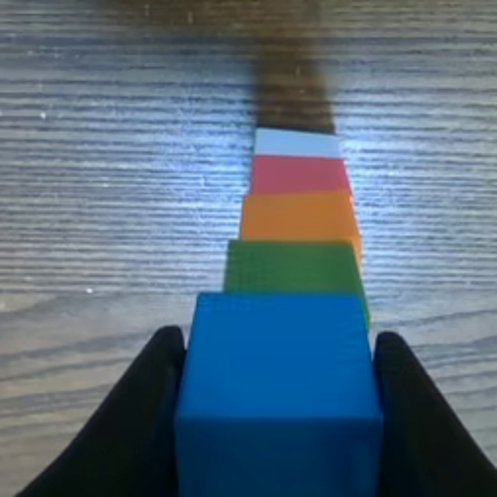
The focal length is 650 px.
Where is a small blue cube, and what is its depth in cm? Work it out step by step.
Pixel: (279, 411)
Opposite edges: (179, 404), (378, 404)
Size in the image = 378 - 179 = 199 px
True size ~ 2.4 cm
Distance = focal length * true size / size in the image = 650 * 2.4 / 199 = 7.8 cm
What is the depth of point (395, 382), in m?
0.080
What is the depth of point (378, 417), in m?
0.077
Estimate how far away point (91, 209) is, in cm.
21.6
